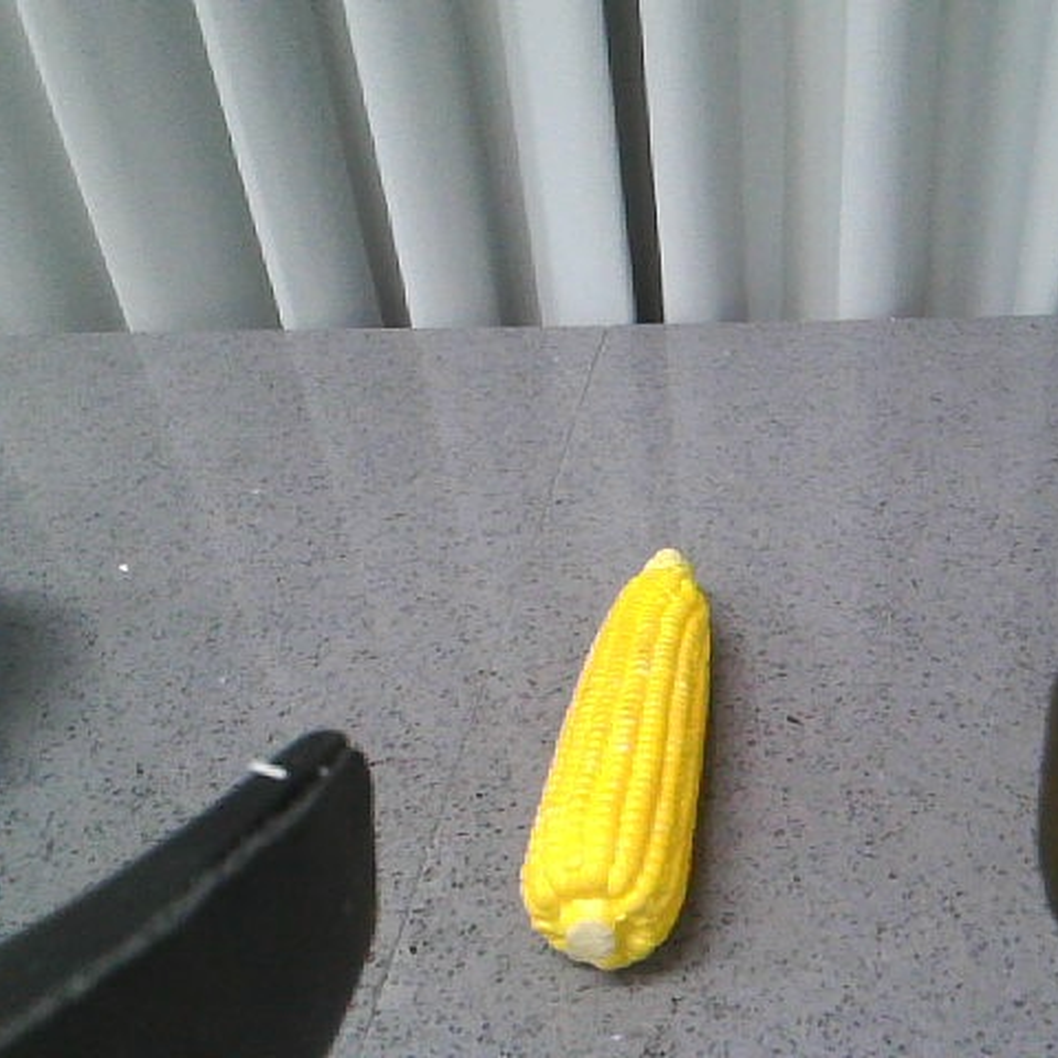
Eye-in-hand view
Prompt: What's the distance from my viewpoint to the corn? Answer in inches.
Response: 12.3

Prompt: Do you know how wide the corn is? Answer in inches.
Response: 1.8

